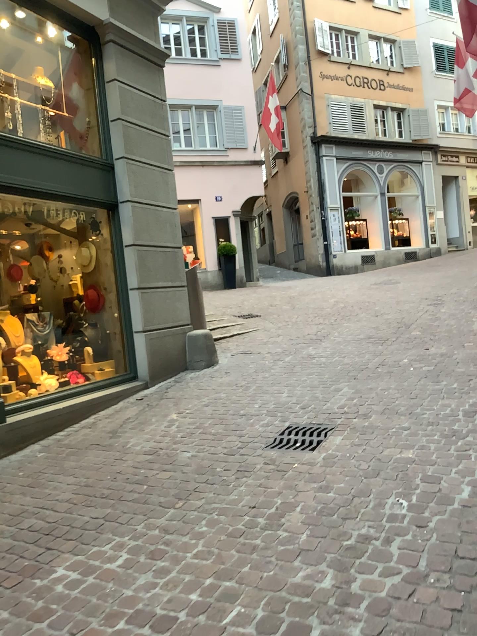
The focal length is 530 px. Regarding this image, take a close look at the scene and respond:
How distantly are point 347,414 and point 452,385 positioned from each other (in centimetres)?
96

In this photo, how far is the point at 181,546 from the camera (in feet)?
8.05

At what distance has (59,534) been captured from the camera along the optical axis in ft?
9.00

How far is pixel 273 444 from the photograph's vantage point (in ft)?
11.8

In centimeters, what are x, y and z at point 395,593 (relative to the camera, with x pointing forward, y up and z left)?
(190, -101, -57)

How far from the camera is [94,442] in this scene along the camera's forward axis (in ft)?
13.6

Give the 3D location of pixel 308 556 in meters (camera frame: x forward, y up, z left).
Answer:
(2.20, -1.02, -0.29)

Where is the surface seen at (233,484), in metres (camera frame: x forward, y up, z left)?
(3.04, -0.99, 0.02)

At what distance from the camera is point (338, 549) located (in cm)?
222

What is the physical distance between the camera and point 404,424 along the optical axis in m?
3.56

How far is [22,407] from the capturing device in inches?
188

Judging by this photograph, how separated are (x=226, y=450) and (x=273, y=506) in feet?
3.21

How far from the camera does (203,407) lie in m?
4.73

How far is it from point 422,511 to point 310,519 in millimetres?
511

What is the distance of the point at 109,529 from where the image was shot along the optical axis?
107 inches

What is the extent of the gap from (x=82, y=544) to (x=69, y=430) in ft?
6.82
